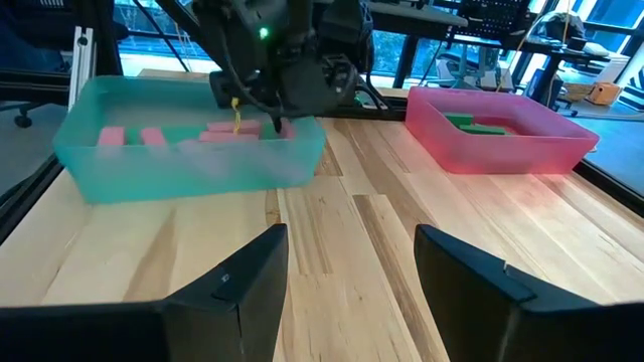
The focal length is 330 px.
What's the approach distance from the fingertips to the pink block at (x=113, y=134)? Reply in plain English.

Projected onto the approach axis, the distance from the fingertips to the pink block at (x=113, y=134) comes to 26.0 cm.

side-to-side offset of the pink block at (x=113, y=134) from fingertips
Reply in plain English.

The left-right offset of the pink block at (x=113, y=134) with respect to the end effector is 25.1 cm to the left.

